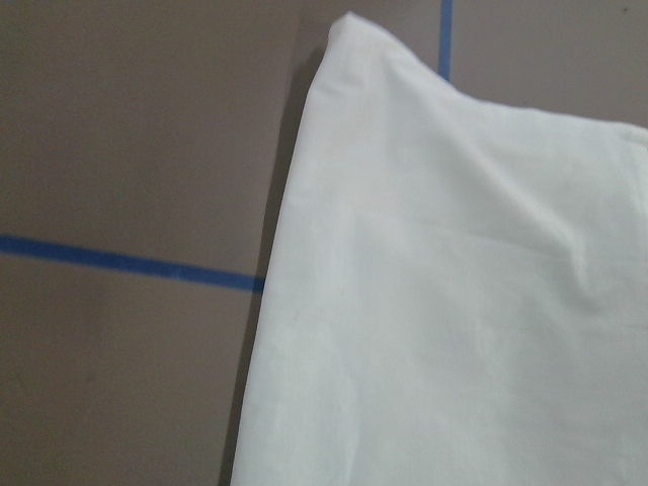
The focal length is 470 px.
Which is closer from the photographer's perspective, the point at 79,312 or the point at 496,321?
the point at 79,312

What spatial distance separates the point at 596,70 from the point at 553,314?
0.228 m

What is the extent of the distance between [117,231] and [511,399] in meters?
0.269

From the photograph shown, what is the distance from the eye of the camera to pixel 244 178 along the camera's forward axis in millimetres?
298

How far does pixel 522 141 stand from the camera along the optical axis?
35.4 cm

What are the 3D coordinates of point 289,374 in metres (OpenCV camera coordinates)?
(-0.020, 0.073, 0.268)

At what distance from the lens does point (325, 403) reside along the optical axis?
0.273 metres

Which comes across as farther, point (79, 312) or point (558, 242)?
point (558, 242)

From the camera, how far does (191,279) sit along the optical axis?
27.5 cm

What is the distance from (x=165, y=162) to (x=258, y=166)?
5.7cm

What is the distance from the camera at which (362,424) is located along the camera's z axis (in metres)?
0.279

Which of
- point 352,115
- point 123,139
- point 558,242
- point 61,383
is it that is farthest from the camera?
point 558,242

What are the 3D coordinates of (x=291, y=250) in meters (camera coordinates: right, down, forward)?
(-0.020, 0.003, 0.287)

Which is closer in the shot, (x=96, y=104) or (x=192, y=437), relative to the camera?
(x=192, y=437)

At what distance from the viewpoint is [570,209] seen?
36.2 centimetres

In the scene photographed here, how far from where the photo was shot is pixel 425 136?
12.98 inches

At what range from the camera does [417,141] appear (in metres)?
0.328

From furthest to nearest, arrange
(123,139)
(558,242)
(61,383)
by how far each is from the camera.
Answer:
(558,242), (123,139), (61,383)

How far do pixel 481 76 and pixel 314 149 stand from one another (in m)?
0.164

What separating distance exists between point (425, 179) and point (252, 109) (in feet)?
0.418

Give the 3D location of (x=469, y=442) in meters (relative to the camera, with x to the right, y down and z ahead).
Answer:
(0.091, 0.124, 0.295)

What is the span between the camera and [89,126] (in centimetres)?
28.0

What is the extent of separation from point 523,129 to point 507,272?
0.369 feet
